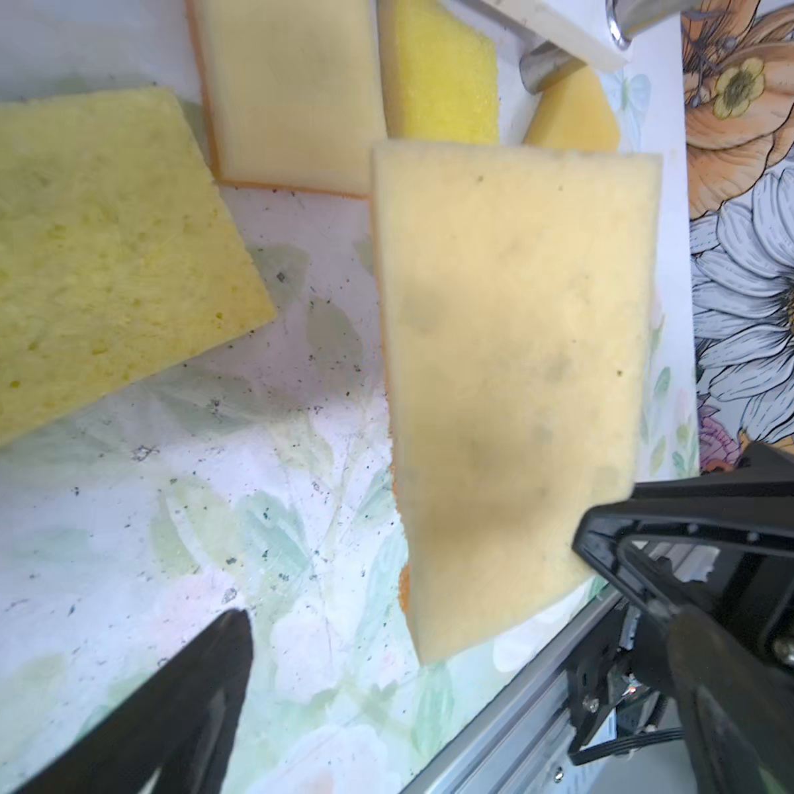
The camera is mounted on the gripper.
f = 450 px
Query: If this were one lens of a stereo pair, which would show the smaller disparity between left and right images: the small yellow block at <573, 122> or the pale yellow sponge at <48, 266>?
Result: the small yellow block
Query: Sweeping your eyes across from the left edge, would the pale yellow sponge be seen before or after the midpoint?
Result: before
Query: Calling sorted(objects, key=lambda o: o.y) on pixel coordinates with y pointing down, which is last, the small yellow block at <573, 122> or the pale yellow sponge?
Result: the pale yellow sponge
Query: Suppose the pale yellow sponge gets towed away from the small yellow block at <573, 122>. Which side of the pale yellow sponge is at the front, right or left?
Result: left
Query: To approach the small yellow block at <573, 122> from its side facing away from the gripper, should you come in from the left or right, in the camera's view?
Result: right
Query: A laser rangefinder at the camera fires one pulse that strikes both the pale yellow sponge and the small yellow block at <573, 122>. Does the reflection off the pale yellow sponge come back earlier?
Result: yes
